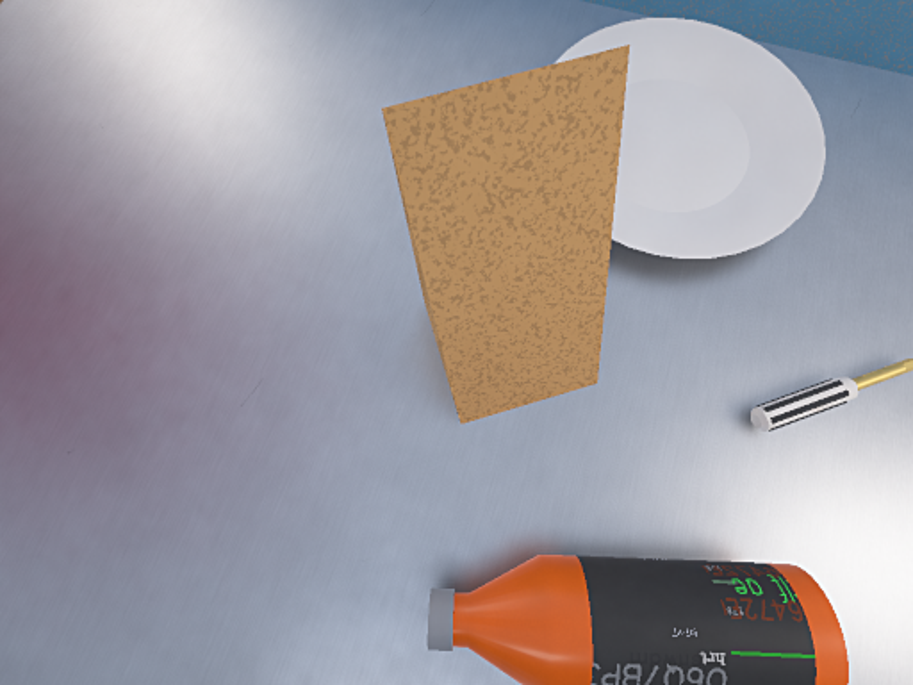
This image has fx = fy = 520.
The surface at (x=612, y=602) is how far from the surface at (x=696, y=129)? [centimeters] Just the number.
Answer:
35.3
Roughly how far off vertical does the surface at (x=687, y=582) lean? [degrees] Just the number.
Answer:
40
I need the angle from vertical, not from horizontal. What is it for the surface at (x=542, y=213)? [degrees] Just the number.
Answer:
25
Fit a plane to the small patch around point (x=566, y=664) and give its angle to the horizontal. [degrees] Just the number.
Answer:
19
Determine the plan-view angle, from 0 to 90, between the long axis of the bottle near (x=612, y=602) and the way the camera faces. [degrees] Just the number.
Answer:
84
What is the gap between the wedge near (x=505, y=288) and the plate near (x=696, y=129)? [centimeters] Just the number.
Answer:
3.3
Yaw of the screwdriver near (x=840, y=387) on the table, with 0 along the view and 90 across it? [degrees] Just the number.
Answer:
75
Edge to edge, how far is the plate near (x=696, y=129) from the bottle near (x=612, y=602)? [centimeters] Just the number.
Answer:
19.3
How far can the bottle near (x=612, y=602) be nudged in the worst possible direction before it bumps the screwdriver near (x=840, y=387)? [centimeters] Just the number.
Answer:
8.1
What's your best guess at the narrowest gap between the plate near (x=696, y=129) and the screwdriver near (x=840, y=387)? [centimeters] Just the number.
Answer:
10.0
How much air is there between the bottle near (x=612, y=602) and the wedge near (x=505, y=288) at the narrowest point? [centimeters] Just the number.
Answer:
9.3
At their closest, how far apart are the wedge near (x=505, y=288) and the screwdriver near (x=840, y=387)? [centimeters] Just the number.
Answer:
10.0
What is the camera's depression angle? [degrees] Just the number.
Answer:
73
